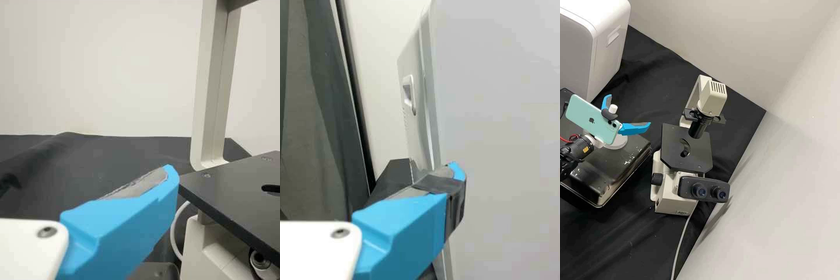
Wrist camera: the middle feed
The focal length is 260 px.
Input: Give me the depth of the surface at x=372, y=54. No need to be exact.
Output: Roughly 0.66 m.
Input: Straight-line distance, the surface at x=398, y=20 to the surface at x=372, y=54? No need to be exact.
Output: Approximately 0.10 m.
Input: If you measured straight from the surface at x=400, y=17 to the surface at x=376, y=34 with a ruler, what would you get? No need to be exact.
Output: Approximately 0.07 m.
